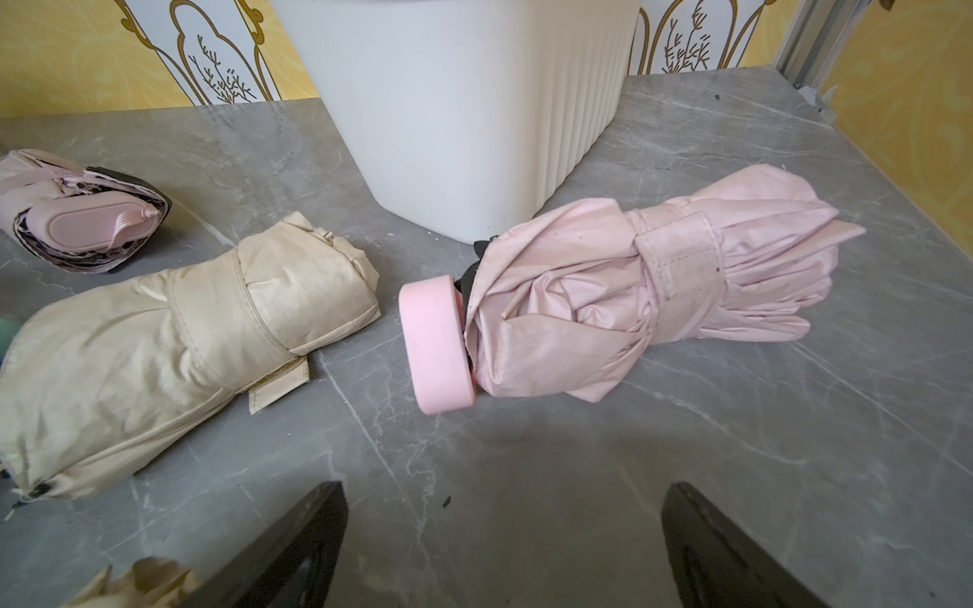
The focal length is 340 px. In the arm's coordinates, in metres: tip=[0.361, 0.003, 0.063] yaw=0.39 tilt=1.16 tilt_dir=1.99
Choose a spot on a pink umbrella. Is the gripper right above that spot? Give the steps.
Pink umbrella: at (657, 285)
Spot straight below the gripper: (509, 536)
Error right in the image ≈ 0.063 m
Error up in the image ≈ 0.072 m
Image right, in the arm's axes = (cos(yaw), sin(yaw)) = (cos(0.39), sin(0.39)) = (0.925, 0.380)
Image up, in the arm's axes = (-sin(yaw), cos(yaw)) = (-0.380, 0.925)
Move = error right × image right + error up × image up = 0.063 × (0.925, 0.380) + 0.072 × (-0.380, 0.925) = (0.031, 0.091) m
New position = tip + move = (0.361, 0.003) + (0.031, 0.091) = (0.392, 0.094) m
Length of the move = √(0.031² + 0.091²) = 0.096 m
Lined up (within 0.02 m)? 0.096 ≥ 0.02, so no
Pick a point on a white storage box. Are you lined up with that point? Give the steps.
White storage box: at (462, 133)
Spot straight below the gripper: (509, 536)
Error right in the image ≈ -0.017 m
Error up in the image ≈ 0.143 m
Image right, in the arm's axes = (cos(yaw), sin(yaw)) = (cos(0.39), sin(0.39)) = (0.925, 0.380)
Image up, in the arm's axes = (-sin(yaw), cos(yaw)) = (-0.380, 0.925)
Move = error right × image right + error up × image up = -0.017 × (0.925, 0.380) + 0.143 × (-0.380, 0.925) = (-0.070, 0.126) m
New position = tip + move = (0.361, 0.003) + (-0.070, 0.126) = (0.291, 0.129) m
Length of the move = √((-0.070)² + 0.126²) = 0.144 m
Lined up (within 0.02 m)? 0.144 ≥ 0.02, so no
